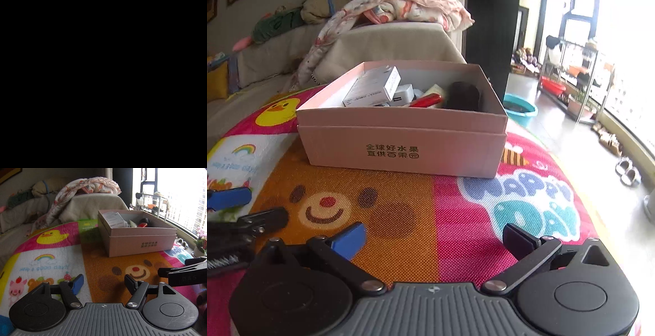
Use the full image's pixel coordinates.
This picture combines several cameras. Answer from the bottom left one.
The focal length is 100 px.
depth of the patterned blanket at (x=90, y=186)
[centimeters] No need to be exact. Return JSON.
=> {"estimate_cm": 40}
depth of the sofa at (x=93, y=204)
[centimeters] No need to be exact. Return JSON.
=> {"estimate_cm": 42}
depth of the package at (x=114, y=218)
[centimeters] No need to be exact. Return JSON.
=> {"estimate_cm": 29}
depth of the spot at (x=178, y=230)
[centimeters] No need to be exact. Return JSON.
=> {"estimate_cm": 154}
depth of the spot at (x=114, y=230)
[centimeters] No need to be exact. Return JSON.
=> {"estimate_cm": 18}
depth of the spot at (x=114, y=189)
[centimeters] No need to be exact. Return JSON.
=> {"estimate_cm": 51}
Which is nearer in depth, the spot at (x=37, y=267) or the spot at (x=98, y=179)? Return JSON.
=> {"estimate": "spot at (x=37, y=267)"}
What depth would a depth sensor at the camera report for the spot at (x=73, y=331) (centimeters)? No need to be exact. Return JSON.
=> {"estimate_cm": 4}
